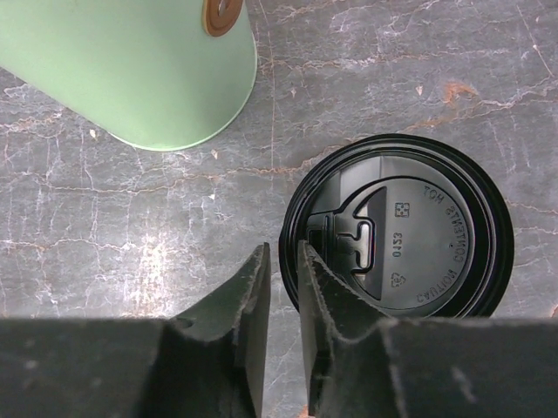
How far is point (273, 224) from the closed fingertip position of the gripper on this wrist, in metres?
0.062

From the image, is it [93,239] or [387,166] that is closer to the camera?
[387,166]

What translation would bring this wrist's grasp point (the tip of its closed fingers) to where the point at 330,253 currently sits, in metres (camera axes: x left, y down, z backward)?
(-0.021, 0.002, -0.014)

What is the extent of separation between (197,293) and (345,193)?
4.03 inches

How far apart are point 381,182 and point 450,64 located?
0.355 feet

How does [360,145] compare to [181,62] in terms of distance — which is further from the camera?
[360,145]

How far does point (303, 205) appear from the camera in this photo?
164 millimetres

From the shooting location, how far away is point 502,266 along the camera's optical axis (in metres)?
0.148

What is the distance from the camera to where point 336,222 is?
0.533ft

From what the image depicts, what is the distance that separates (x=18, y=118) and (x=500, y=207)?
25.8 centimetres

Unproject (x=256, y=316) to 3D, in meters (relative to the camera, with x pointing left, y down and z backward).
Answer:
(0.005, 0.025, -0.087)

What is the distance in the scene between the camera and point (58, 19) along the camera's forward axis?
9.5 cm

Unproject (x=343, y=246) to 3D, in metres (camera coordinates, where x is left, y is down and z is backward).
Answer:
(-0.028, 0.016, -0.161)

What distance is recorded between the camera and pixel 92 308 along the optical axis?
0.211 m

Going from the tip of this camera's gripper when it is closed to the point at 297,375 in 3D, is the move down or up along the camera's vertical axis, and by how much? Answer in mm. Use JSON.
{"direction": "down", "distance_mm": 73}

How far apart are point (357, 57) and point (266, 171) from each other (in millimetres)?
85

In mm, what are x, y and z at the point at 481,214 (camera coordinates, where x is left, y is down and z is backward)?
(-81, 2, -149)

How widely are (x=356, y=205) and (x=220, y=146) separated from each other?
0.306 ft

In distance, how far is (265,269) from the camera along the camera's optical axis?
12.1 centimetres

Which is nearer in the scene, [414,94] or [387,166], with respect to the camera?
[387,166]

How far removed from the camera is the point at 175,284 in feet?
0.689

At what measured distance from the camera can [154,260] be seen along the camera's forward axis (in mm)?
212

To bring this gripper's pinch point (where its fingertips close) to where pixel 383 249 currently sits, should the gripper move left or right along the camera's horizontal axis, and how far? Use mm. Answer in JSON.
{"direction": "right", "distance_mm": 43}

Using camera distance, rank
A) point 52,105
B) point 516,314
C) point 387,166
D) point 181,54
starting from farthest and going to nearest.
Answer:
1. point 52,105
2. point 516,314
3. point 387,166
4. point 181,54

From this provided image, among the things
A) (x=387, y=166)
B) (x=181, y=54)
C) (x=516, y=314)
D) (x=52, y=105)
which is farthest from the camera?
(x=52, y=105)

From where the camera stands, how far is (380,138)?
15.7cm
